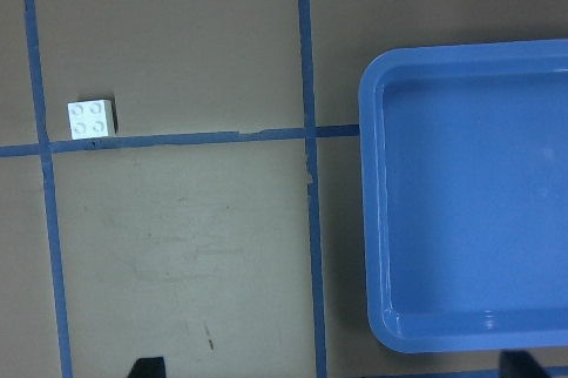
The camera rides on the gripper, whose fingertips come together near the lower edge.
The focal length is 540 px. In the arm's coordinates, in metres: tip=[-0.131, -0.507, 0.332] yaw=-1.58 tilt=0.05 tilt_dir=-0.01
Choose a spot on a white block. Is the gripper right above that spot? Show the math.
White block: pixel (90, 116)
Where the gripper would land: (302, 211)
Offset right in the picture ~ -0.182 m
Offset up in the picture ~ 0.088 m
Picture right, in the arm's axes = (cos(yaw), sin(yaw)) = (cos(-1.58), sin(-1.58)) = (-0.009, -1.000)
Picture up, in the arm's axes = (-sin(yaw), cos(yaw)) = (1.000, -0.009)
Move = offset right * picture right + offset up * picture up = -0.182 * (-0.009, -1.000) + 0.088 * (1.000, -0.009) = (0.090, 0.181) m
Target = tip + move = (-0.131, -0.507) + (0.090, 0.181) = (-0.041, -0.326) m
Length of the move = sqrt(0.090**2 + 0.181**2) = 0.202 m
Lined up (within 0.02 m)? 0.202 >= 0.02, so no
